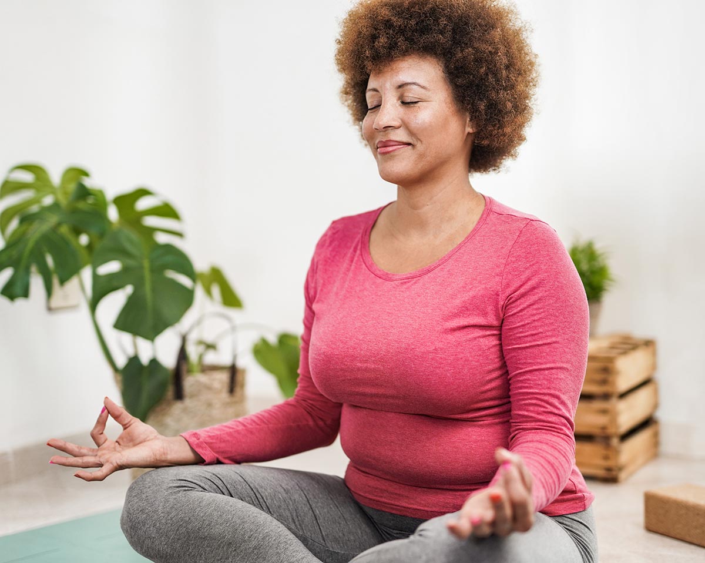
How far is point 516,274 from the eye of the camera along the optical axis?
3.86ft

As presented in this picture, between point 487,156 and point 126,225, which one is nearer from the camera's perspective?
point 487,156

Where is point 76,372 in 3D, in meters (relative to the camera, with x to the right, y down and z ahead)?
(-0.88, 0.29, 2.63)

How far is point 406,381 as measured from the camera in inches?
46.9

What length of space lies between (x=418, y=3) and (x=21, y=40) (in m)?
1.55

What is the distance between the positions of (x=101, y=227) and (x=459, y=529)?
161 cm

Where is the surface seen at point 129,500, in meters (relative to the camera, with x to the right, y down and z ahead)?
(-0.33, 0.33, 1.23)

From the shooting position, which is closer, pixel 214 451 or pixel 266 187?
pixel 214 451

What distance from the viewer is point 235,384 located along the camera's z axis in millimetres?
2398

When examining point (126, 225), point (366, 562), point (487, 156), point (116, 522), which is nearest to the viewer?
point (366, 562)

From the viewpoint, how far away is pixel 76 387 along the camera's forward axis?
8.62ft

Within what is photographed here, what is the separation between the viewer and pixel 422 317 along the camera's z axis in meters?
1.21

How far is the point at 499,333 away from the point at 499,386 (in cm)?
8

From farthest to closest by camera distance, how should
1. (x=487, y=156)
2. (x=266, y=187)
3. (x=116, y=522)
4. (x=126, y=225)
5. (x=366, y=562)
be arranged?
1. (x=266, y=187)
2. (x=126, y=225)
3. (x=116, y=522)
4. (x=487, y=156)
5. (x=366, y=562)

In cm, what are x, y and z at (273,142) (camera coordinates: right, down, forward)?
(-31, -54, 322)

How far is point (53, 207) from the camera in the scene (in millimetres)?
2227

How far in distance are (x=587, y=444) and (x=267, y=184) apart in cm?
157

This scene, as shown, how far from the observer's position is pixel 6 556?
176cm

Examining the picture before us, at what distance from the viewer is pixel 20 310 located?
7.95 feet

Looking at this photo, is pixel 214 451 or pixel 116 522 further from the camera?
pixel 116 522

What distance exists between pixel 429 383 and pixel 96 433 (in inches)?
21.1

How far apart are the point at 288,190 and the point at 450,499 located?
6.95ft

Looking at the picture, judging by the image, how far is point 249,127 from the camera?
129 inches
